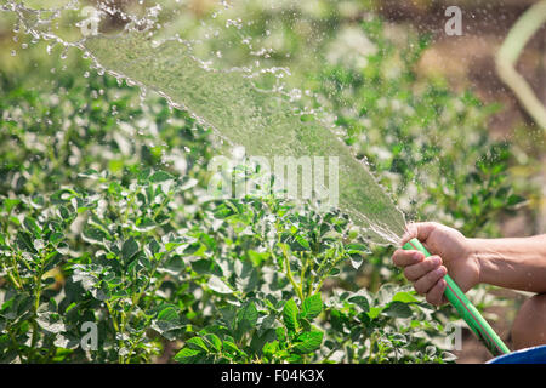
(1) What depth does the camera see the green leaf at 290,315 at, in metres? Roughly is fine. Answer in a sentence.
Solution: The green leaf at 290,315 lies at roughly 1.13 metres from the camera.
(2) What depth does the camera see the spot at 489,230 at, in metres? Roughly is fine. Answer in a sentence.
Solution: The spot at 489,230 lies at roughly 1.58 metres from the camera.
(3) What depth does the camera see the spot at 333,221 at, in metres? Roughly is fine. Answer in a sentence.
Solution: The spot at 333,221 lies at roughly 1.22 metres from the camera.
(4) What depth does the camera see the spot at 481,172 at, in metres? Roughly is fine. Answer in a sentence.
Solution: The spot at 481,172 lies at roughly 1.60 metres from the camera.
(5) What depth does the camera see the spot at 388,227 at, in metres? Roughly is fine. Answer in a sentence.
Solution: The spot at 388,227 lies at roughly 1.23 metres from the camera.
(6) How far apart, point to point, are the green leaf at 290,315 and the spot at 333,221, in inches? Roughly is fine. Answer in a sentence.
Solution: The actual distance between the green leaf at 290,315 and the spot at 333,221 is close to 6 inches.
